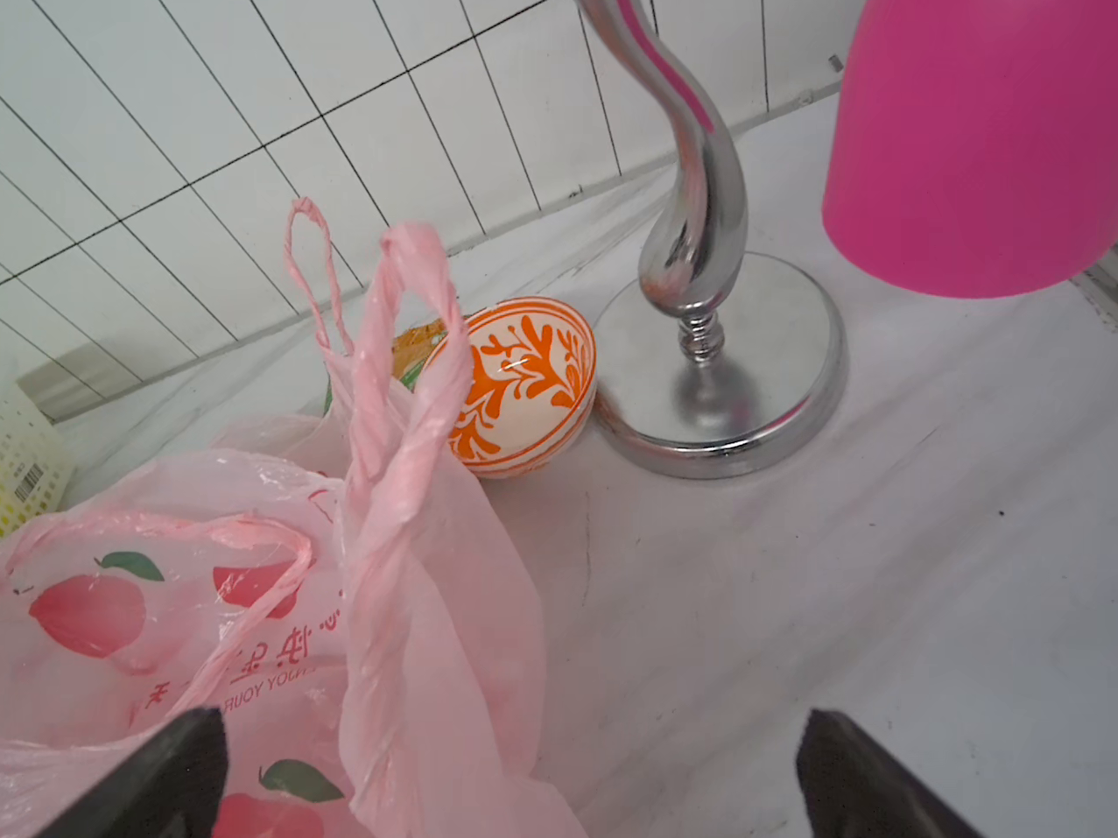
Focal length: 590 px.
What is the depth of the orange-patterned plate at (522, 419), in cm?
35.2
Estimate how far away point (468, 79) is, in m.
0.465
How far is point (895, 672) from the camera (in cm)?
23.6
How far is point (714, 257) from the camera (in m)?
0.282
